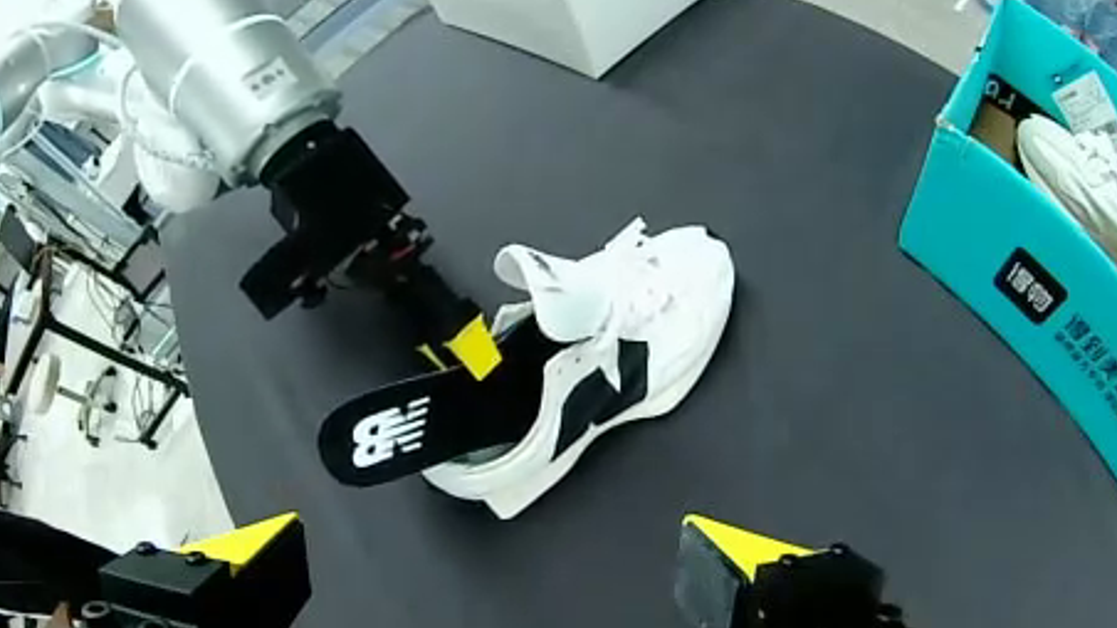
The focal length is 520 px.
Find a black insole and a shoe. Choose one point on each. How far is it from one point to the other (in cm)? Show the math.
Black insole: at (411, 426), depth ≈ 33.4 cm
Shoe: at (636, 315), depth ≈ 35.2 cm
Gap in the image plane ≈ 17.0 cm
Depth gap = 35.2 - 33.4 = 1.8 cm
Distance = sqrt(gap in the image plane^2 + depth gap^2) = sqrt(17.0^2 + 1.8^2) = 17.1 cm
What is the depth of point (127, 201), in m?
1.88
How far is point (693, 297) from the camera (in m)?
0.37
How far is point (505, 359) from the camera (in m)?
0.36
